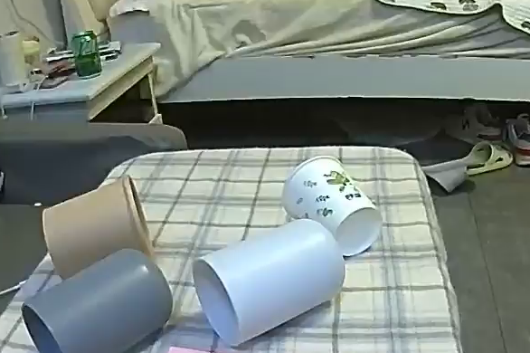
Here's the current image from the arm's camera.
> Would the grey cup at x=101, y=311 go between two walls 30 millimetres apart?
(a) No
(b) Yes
(a)
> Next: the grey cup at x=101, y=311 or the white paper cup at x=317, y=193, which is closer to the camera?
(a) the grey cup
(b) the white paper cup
(a)
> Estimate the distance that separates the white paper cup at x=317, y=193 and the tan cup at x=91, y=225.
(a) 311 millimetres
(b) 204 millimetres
(b)
